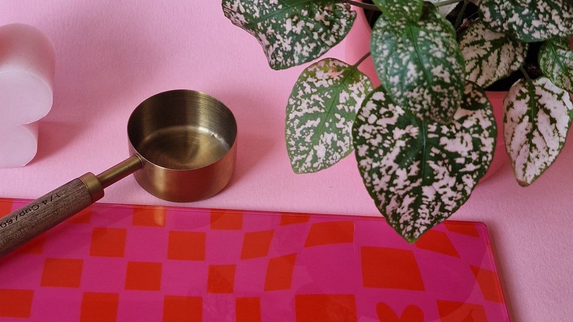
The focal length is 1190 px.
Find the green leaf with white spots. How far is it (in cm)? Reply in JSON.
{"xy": [422, 159], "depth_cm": 50.2}
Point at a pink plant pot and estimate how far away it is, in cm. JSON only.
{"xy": [362, 47], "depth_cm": 60.4}
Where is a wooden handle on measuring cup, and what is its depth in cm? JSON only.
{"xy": [3, 236], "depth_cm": 56.9}
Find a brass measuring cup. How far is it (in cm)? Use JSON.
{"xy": [154, 161], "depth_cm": 64.1}
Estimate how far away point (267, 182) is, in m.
0.633
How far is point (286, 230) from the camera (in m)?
0.606
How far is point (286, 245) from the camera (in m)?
0.598
